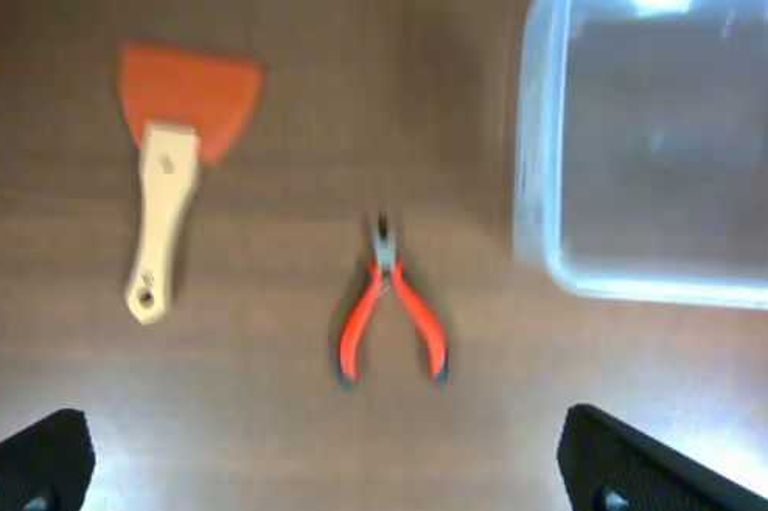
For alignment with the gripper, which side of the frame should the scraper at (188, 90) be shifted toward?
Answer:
right
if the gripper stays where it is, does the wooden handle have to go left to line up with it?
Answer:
Nope
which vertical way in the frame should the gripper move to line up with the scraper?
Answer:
up
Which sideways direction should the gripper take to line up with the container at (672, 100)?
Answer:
right
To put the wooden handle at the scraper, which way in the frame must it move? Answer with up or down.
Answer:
up
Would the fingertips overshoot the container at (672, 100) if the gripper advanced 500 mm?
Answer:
Yep
